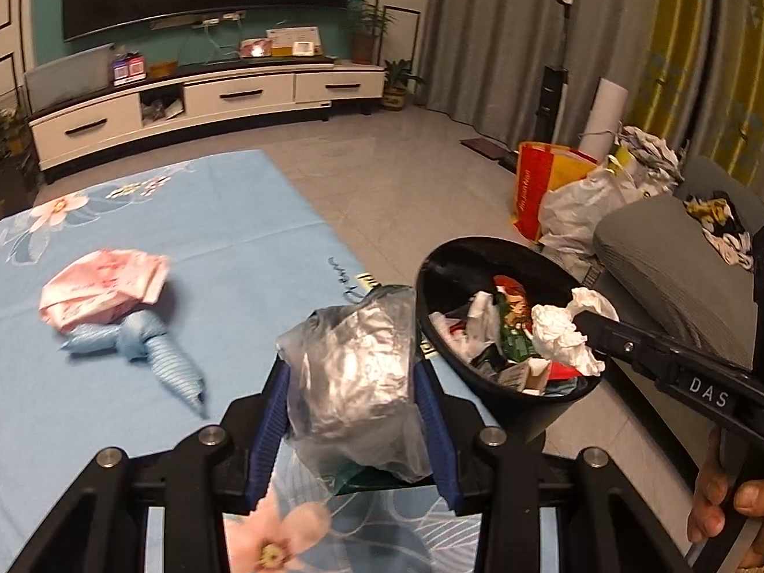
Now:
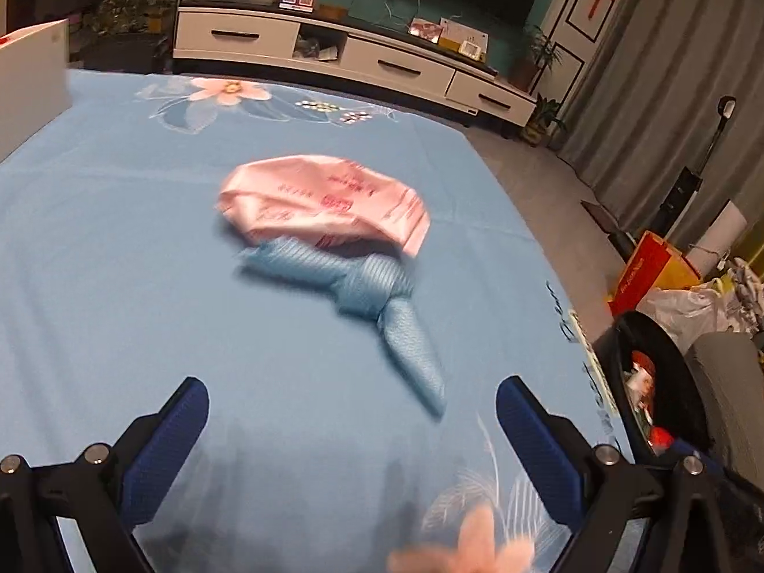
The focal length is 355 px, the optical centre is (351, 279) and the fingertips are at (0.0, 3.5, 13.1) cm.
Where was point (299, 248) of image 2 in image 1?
[88, 330]
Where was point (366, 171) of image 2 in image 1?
[116, 252]
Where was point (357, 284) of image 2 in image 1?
[122, 341]
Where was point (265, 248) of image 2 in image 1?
[71, 337]
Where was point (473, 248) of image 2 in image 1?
[248, 260]
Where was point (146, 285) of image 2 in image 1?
[24, 389]
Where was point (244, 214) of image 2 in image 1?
[55, 319]
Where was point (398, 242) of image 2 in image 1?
[139, 298]
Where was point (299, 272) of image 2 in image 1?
[93, 345]
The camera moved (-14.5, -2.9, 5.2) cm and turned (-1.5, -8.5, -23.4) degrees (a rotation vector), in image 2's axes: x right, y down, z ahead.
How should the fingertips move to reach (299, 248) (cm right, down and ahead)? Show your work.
Match in image 1: (88, 330)
Lens distortion: too large to triangulate
Depth by eye ≈ 20.5 cm
Right of the camera = (x - centre x) * depth / focal length = (299 - 351) * 20.5 / 355 = -3.0 cm
Down from the camera = (y - centre y) * depth / focal length = (248 - 279) * 20.5 / 355 = -1.8 cm
Offset = (right, down, depth) - fingertips = (-3.0, -1.8, 20.5) - (0.0, 3.5, 13.1) = (-3.0, -5.3, 7.4) cm
If I closed now, would that point be between the fingertips? no
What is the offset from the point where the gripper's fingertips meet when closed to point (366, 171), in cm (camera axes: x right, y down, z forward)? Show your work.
Match in image 1: (116, 252)
Lens distortion: too large to triangulate
Depth by eye ≈ 22.7 cm
Right of the camera ≈ 1.0 cm
Down from the camera ≈ -7.2 cm
Offset = (right, down, depth) - fingertips = (1.0, -7.2, 22.7) - (0.0, 3.5, 13.1) = (1.0, -10.7, 9.6) cm
If I closed now, would that point be between the fingertips? no
